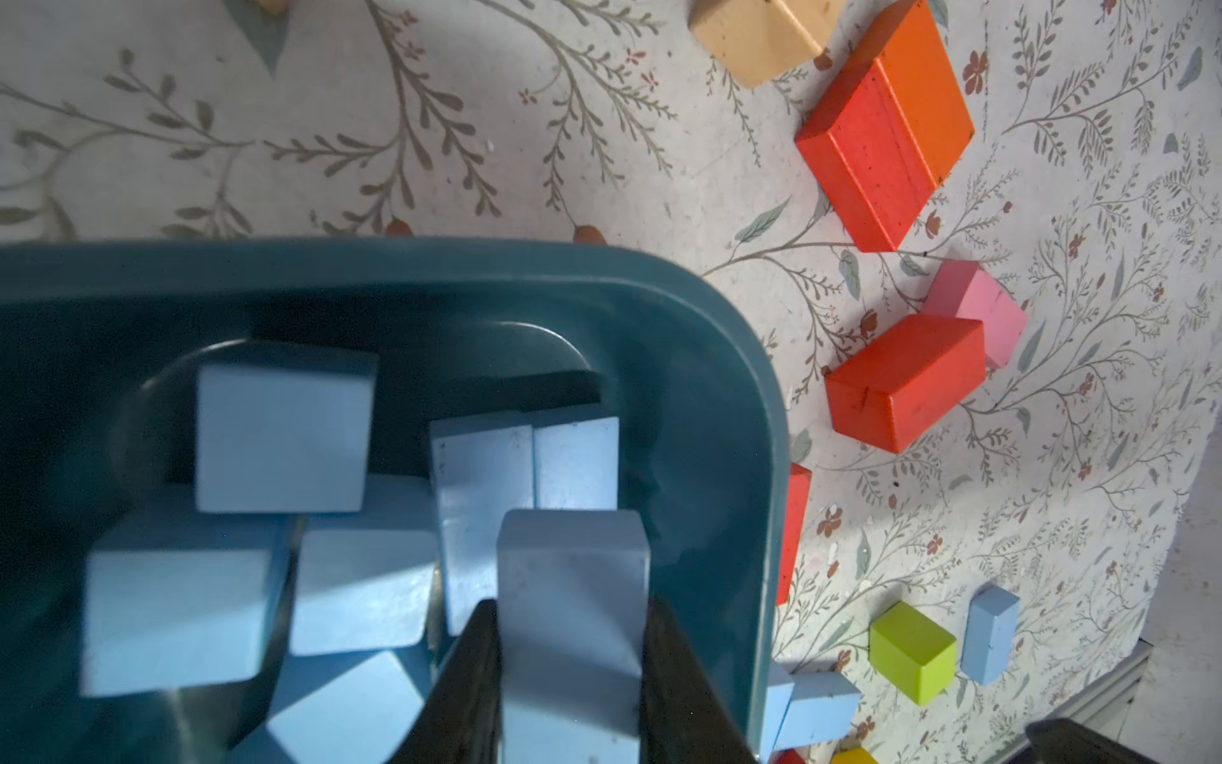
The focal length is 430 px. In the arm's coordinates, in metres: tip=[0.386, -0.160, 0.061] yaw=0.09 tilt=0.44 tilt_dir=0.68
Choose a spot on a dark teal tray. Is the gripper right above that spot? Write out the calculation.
Dark teal tray: pixel (494, 325)
Going straight down, the gripper lands at: (582, 619)
Gap right in the picture ≈ -0.008 m
Gap up in the picture ≈ 0.056 m
Picture right, in the arm's axes = (cos(yaw), sin(yaw)) = (cos(0.09), sin(0.09)) = (0.996, 0.090)
Picture up, in the arm's axes = (-sin(yaw), cos(yaw)) = (-0.090, 0.996)
Move = gap right × picture right + gap up × picture up = -0.008 × (0.996, 0.090) + 0.056 × (-0.090, 0.996) = (-0.013, 0.055) m
Target = tip + move = (0.386, -0.160) + (-0.013, 0.055) = (0.373, -0.105) m
Length of the move = √((-0.013)² + 0.055²) = 0.057 m
Lined up (within 0.02 m)? 0.057 ≥ 0.02, so no
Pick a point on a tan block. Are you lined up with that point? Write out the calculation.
Tan block: pixel (761, 35)
Going straight down, the gripper lands at: (582, 619)
Gap right in the picture ≈ 0.067 m
Gap up in the picture ≈ 0.131 m
Picture right, in the arm's axes = (cos(yaw), sin(yaw)) = (cos(0.09), sin(0.09)) = (0.996, 0.090)
Picture up, in the arm's axes = (-sin(yaw), cos(yaw)) = (-0.090, 0.996)
Move = gap right × picture right + gap up × picture up = 0.067 × (0.996, 0.090) + 0.131 × (-0.090, 0.996) = (0.055, 0.137) m
Target = tip + move = (0.386, -0.160) + (0.055, 0.137) = (0.441, -0.023) m
Length of the move = √(0.055² + 0.137²) = 0.148 m
Lined up (within 0.02 m)? 0.148 ≥ 0.02, so no
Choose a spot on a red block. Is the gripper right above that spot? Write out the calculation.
Red block: pixel (918, 370)
Going straight down, the gripper lands at: (582, 619)
Gap right in the picture ≈ 0.156 m
Gap up in the picture ≈ 0.034 m
Picture right, in the arm's axes = (cos(yaw), sin(yaw)) = (cos(0.09), sin(0.09)) = (0.996, 0.090)
Picture up, in the arm's axes = (-sin(yaw), cos(yaw)) = (-0.090, 0.996)
Move = gap right × picture right + gap up × picture up = 0.156 × (0.996, 0.090) + 0.034 × (-0.090, 0.996) = (0.152, 0.048) m
Target = tip + move = (0.386, -0.160) + (0.152, 0.048) = (0.538, -0.112) m
Length of the move = √(0.152² + 0.048²) = 0.159 m
Lined up (within 0.02 m)? 0.159 ≥ 0.02, so no
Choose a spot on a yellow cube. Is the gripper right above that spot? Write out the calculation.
Yellow cube: pixel (914, 654)
Going straight down, the gripper lands at: (582, 619)
Gap right in the picture ≈ 0.204 m
Gap up in the picture ≈ -0.116 m
Picture right, in the arm's axes = (cos(yaw), sin(yaw)) = (cos(0.09), sin(0.09)) = (0.996, 0.090)
Picture up, in the arm's axes = (-sin(yaw), cos(yaw)) = (-0.090, 0.996)
Move = gap right × picture right + gap up × picture up = 0.204 × (0.996, 0.090) + (-0.116) × (-0.090, 0.996) = (0.214, -0.097) m
Target = tip + move = (0.386, -0.160) + (0.214, -0.097) = (0.600, -0.257) m
Length of the move = √(0.214² + (-0.097)²) = 0.235 m
Lined up (within 0.02 m)? 0.235 ≥ 0.02, so no
